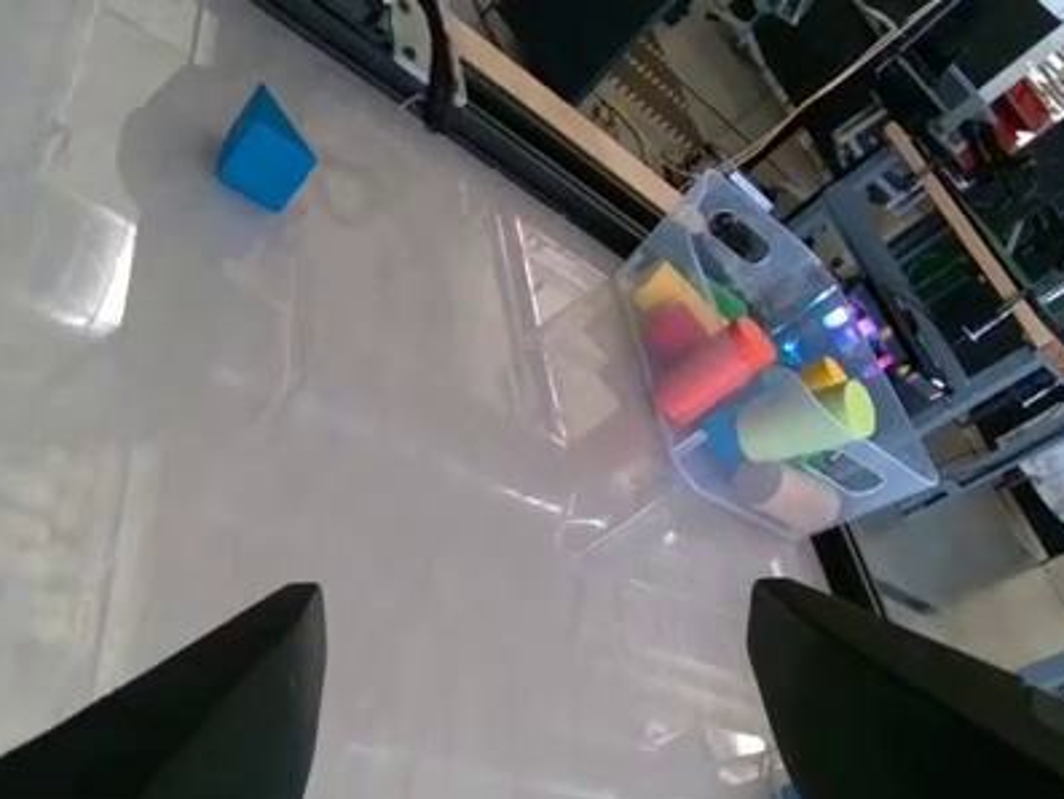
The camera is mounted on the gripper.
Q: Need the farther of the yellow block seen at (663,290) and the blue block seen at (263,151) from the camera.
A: The yellow block, I'd say.
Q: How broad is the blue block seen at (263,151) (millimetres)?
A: Approximately 33 millimetres.
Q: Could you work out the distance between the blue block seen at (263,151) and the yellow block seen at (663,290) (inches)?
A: roughly 10.5 inches
